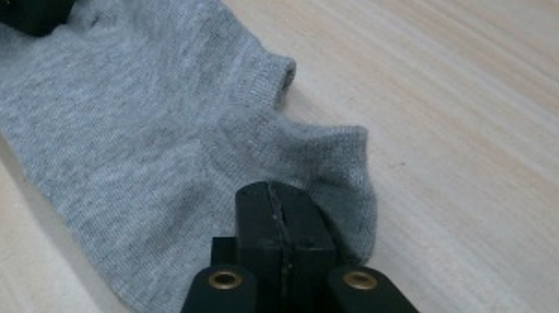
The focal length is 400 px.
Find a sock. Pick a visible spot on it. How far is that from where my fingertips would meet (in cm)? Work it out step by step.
Where the fingertips would meet: at (266, 214), depth ≈ 11.2 cm
Sock: at (147, 126), depth ≈ 13.4 cm
Forward = object depth − fingertip depth = 13.4 − 11.2 = 2.2 cm
Right of the fingertips ≈ -3.8 cm
Down from the fingertips ≈ -2.8 cm
Total distance = √(forward² + right² + down²) = √(2.2² + (-3.8)² + (-2.8)²) = 5.2 cm
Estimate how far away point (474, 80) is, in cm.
13.4
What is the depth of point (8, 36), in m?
0.152
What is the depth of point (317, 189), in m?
0.096
